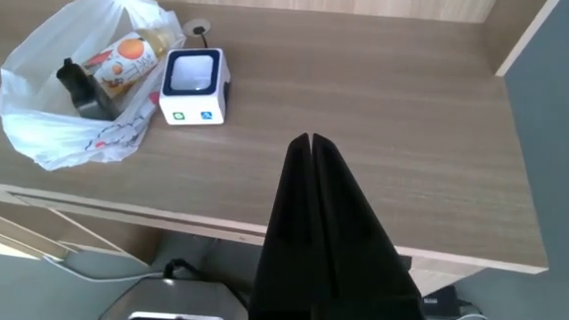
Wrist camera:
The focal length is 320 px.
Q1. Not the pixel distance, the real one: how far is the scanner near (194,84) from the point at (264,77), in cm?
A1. 13.3cm

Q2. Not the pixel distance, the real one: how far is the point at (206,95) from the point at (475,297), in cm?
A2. 113.0cm

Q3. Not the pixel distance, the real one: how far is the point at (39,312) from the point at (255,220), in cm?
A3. 107.4cm

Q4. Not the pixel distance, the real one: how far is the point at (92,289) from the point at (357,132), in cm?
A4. 107.8cm

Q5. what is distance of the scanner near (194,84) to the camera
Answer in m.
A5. 0.498m

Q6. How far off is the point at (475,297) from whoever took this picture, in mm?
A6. 1093mm

